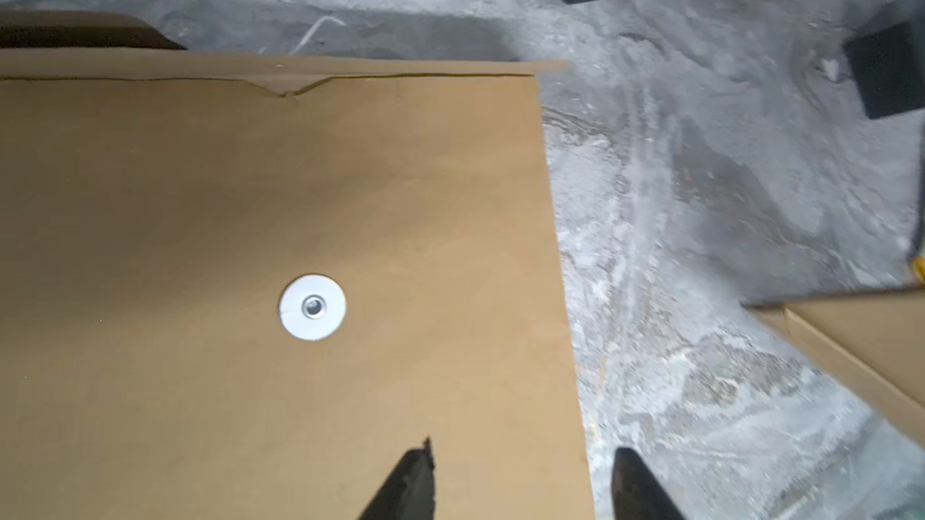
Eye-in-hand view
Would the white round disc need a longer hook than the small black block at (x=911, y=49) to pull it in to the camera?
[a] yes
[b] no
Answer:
[b]
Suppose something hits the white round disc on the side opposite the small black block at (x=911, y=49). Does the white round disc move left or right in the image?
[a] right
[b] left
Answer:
[a]
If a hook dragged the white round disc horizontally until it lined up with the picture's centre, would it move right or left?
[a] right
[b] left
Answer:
[a]
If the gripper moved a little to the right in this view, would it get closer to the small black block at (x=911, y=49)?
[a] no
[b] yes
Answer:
[b]
